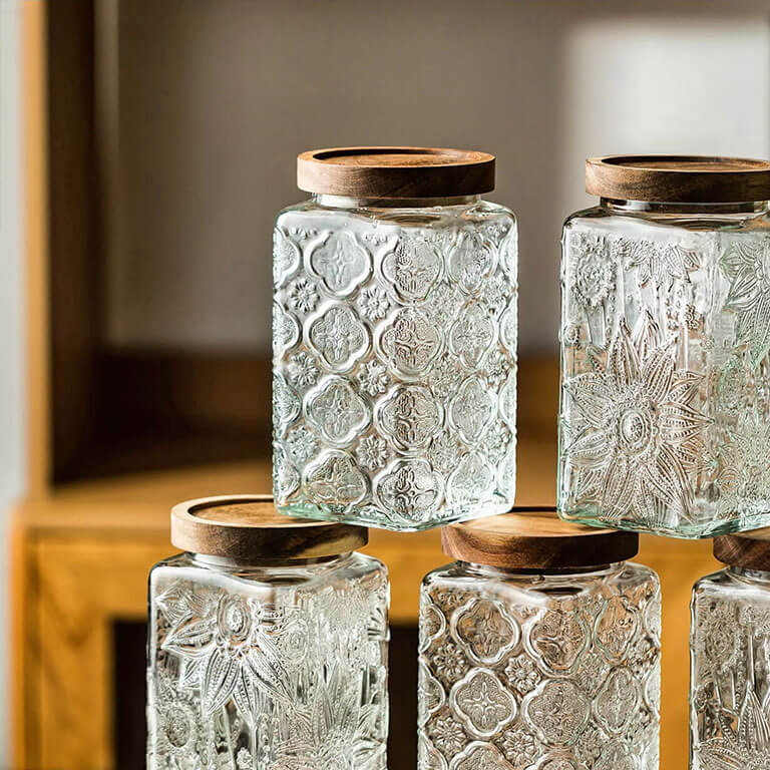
Guess how far the square glass jar body @ x=681, y=368 is from the lens.
1187mm

